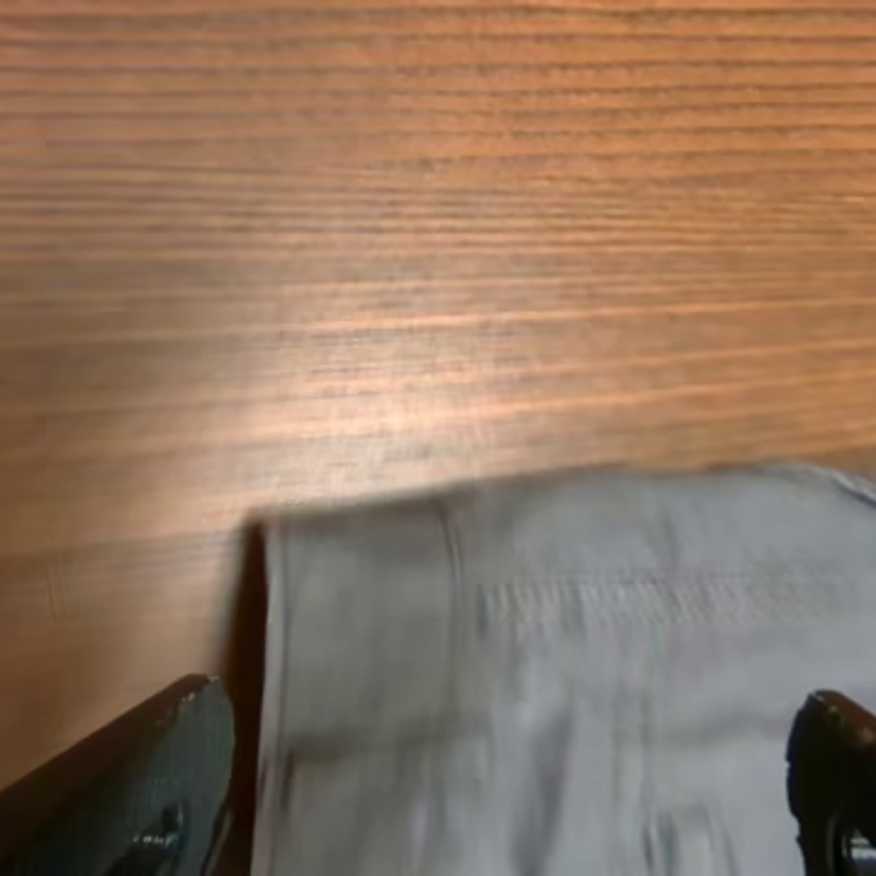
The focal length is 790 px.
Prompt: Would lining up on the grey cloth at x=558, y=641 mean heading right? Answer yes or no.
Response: Yes.

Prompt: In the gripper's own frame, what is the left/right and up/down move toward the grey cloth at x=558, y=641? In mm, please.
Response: 11 to the right / 64 down

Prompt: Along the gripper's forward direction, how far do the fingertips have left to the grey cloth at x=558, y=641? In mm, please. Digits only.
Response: 89

